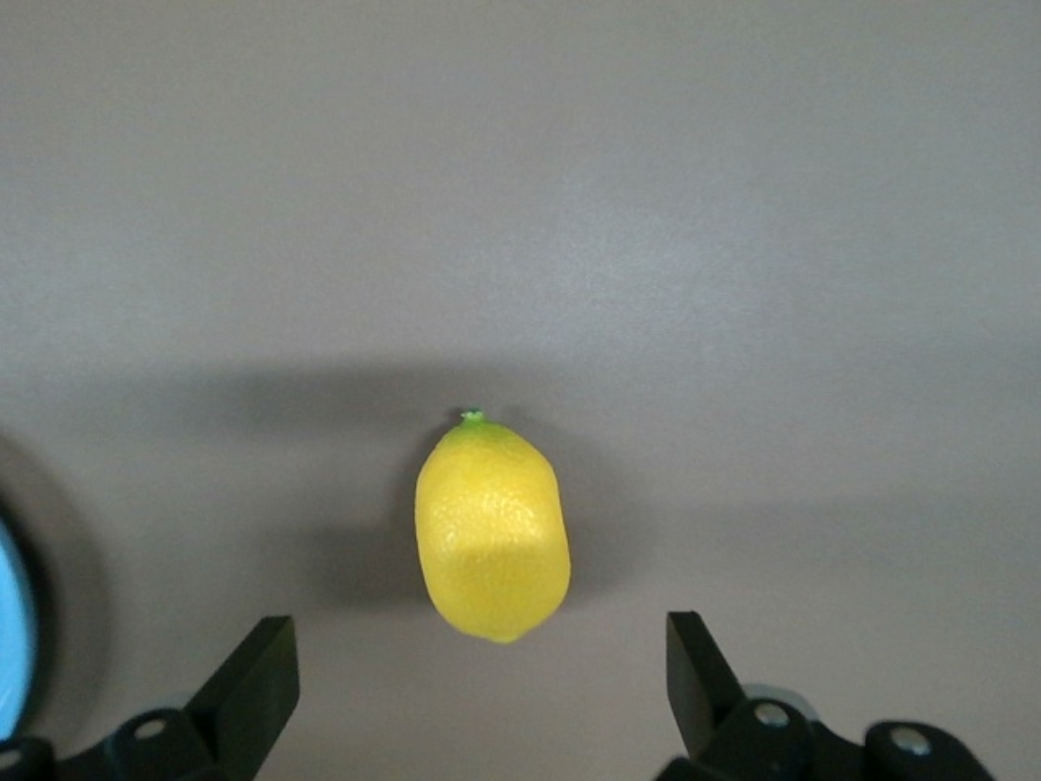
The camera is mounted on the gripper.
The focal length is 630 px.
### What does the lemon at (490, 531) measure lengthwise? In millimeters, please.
93 millimeters.

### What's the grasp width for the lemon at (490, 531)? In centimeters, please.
5.5 centimeters.

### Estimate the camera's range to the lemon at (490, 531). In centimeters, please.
22.5 centimeters.

